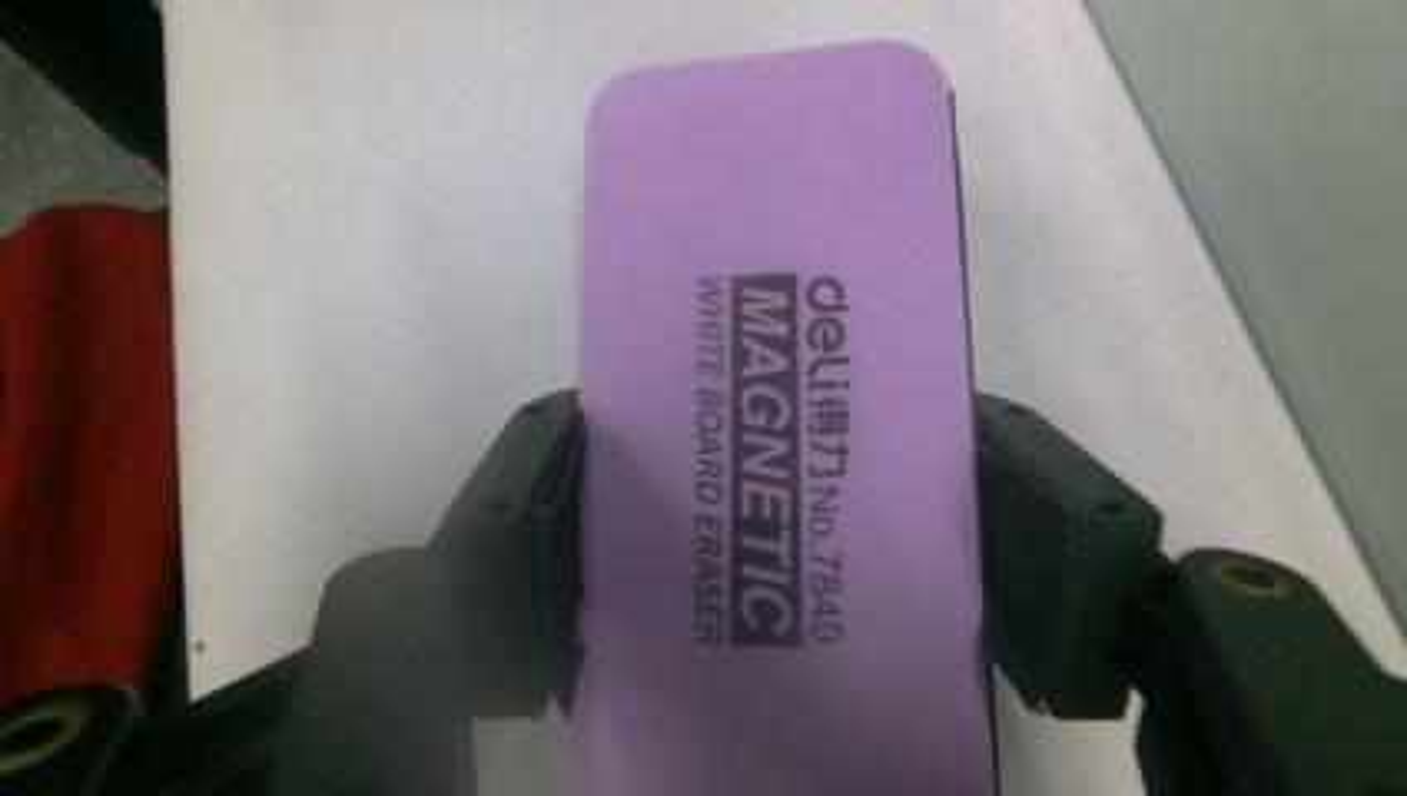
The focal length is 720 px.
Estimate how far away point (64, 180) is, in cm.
104.4
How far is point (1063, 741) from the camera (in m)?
0.106
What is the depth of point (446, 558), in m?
0.068
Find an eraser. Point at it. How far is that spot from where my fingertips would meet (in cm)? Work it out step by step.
Where the fingertips would meet: at (759, 439), depth: about 11.2 cm
Eraser: at (784, 671), depth: about 7.6 cm
Ahead = object depth - fingertip depth = 7.6 - 11.2 = -3.6 cm
Right of the fingertips: about 0.0 cm
Down from the fingertips: about 2.3 cm
Distance = sqrt(ahead^2 + right^2 + down^2) = sqrt((-3.6)^2 + 0.0^2 + 2.3^2) = 4.3 cm
